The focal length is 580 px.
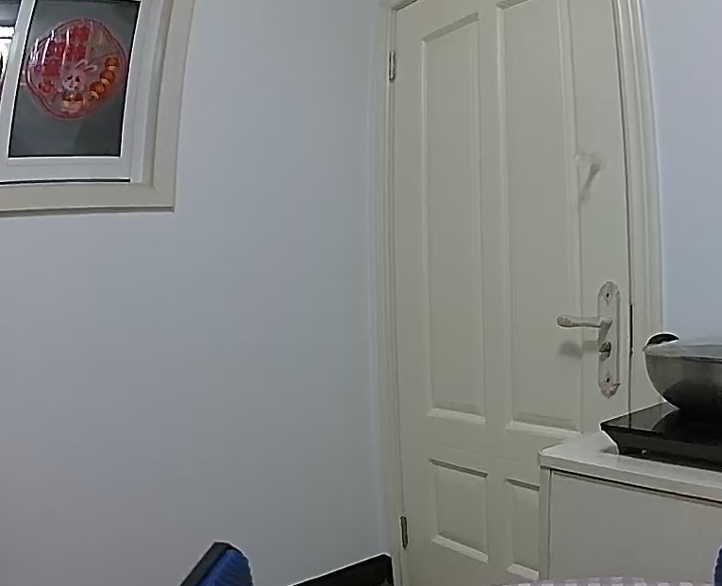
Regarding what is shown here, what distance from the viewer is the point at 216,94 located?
65.48 inches

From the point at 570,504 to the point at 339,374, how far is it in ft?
3.853

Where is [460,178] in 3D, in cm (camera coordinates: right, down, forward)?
(27.1, -32.8, 162.7)

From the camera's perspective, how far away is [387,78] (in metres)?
1.896

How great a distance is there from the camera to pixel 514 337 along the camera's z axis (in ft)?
4.774

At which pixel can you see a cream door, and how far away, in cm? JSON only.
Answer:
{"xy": [519, 269], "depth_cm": 144.4}

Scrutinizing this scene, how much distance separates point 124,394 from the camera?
1.480 m

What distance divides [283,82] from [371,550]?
62.09 inches

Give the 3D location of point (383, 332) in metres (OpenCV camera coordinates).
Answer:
(0.074, 0.127, 1.897)

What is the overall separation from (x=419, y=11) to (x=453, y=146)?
21.37 inches

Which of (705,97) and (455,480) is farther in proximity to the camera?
(455,480)

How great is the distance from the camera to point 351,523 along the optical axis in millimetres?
1841

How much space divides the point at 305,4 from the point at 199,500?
5.252 feet

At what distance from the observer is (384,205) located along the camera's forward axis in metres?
1.890

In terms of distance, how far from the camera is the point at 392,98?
1.880m

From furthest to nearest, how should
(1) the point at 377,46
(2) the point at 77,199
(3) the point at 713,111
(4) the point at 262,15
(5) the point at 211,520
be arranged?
(1) the point at 377,46
(4) the point at 262,15
(5) the point at 211,520
(2) the point at 77,199
(3) the point at 713,111

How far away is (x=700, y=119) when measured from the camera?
40.78 inches

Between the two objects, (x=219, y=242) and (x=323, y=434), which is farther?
(x=323, y=434)
